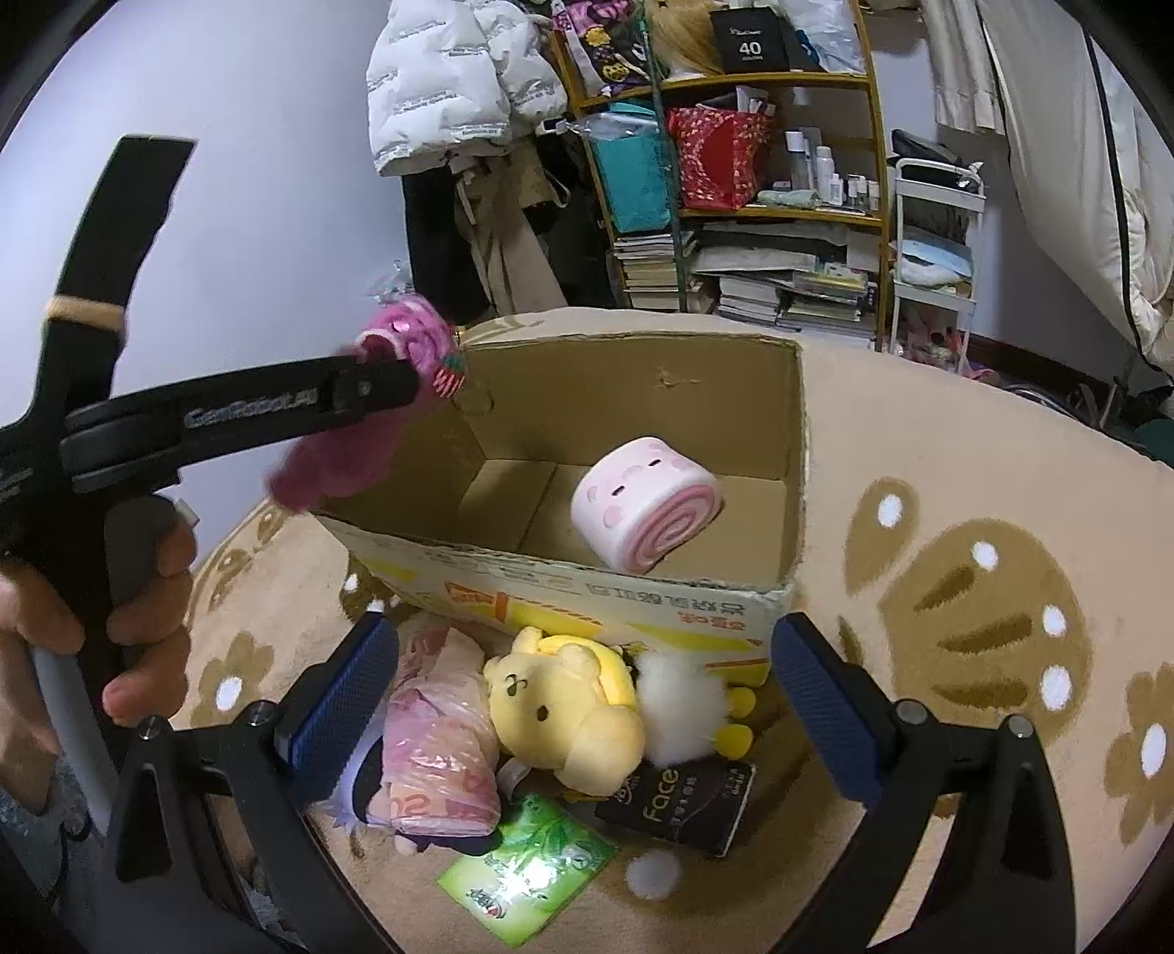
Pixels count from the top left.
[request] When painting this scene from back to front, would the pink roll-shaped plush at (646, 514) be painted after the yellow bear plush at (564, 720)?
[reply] no
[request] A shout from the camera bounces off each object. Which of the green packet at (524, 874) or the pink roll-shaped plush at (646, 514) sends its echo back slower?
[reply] the pink roll-shaped plush
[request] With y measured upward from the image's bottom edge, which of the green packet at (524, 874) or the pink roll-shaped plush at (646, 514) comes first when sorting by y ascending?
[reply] the green packet
